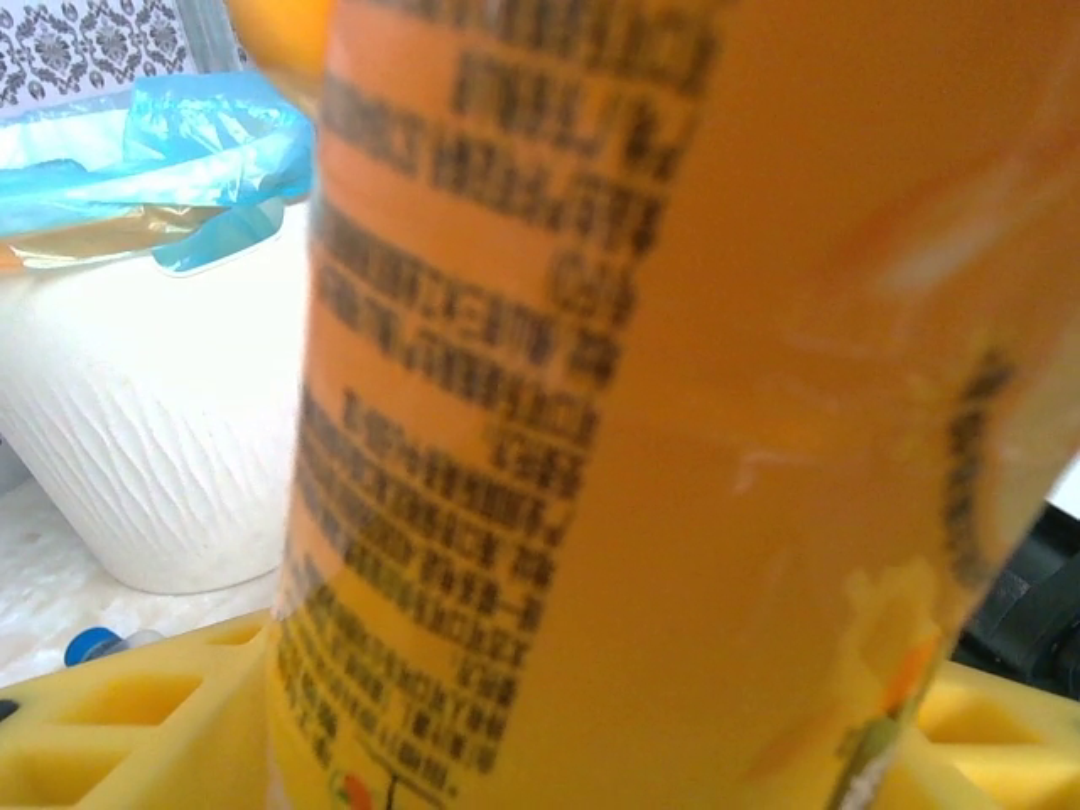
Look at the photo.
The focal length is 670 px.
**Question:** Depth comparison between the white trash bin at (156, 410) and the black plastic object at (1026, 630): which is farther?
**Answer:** white trash bin

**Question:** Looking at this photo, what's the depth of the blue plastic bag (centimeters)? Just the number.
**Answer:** 41.4

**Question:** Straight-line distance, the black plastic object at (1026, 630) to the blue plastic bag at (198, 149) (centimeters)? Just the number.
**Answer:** 51.5

